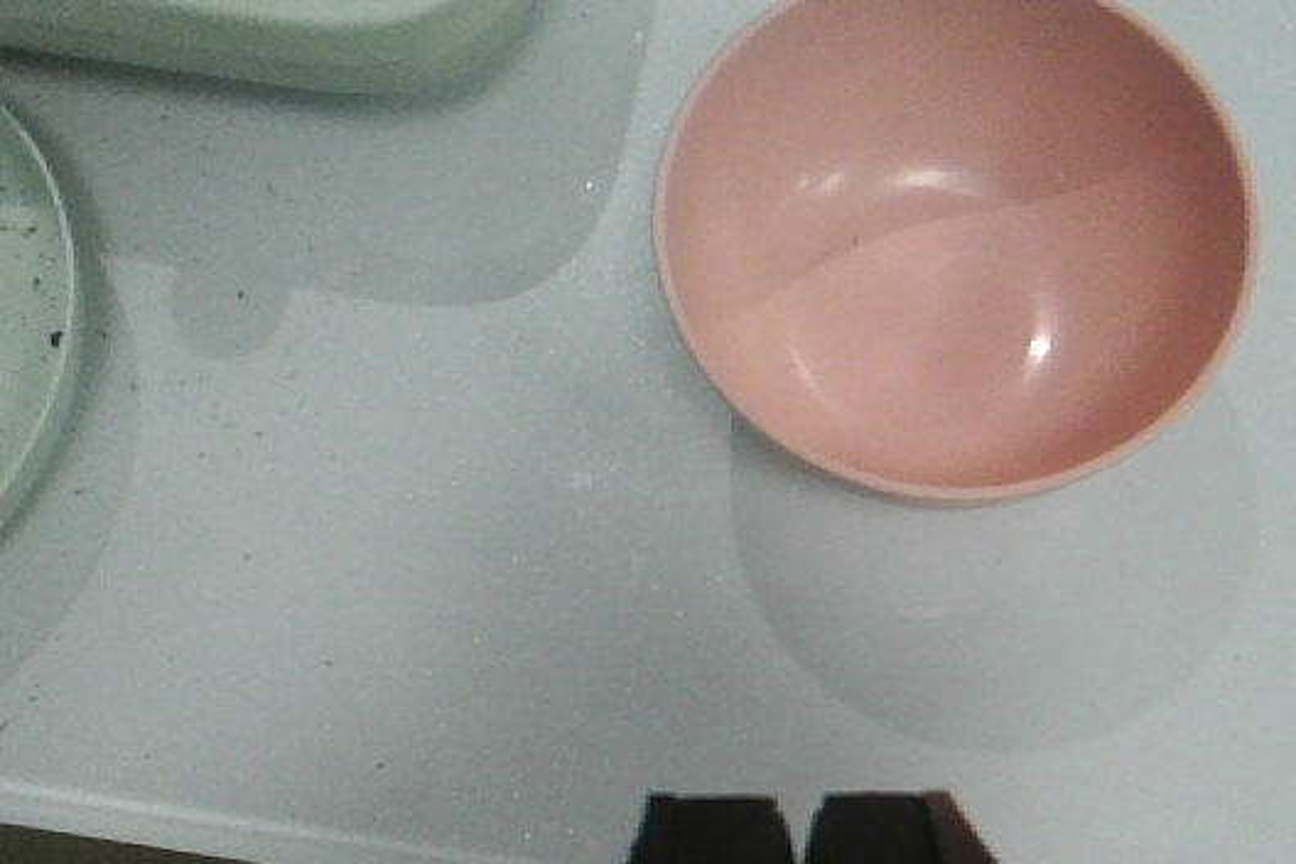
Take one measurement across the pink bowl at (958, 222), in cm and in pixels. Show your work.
True size ≈ 13.3 cm
Edges: (659, 250), (1253, 250)
Size in pixels = 1253 − 659 = 594 px
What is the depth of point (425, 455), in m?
0.320
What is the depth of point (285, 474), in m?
0.319
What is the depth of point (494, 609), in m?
0.310
